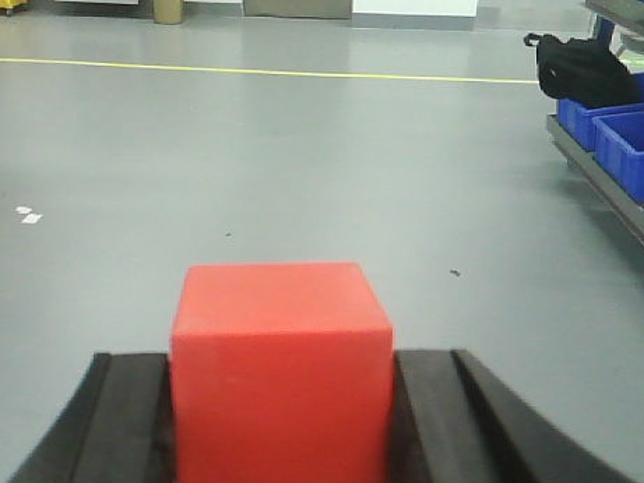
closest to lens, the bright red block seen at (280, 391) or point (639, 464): The bright red block seen at (280, 391).
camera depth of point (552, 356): 174 cm.
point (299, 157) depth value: 281 cm.
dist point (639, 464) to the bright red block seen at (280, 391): 154 cm.
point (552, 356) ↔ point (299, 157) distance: 140 cm.
